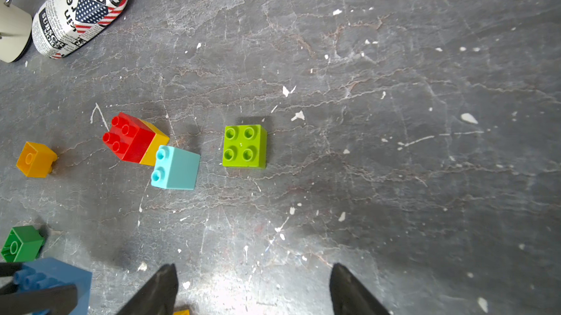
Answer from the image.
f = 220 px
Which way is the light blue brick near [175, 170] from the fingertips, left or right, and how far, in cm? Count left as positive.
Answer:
+6.8
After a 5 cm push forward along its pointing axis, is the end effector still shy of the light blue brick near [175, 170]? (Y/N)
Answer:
Y
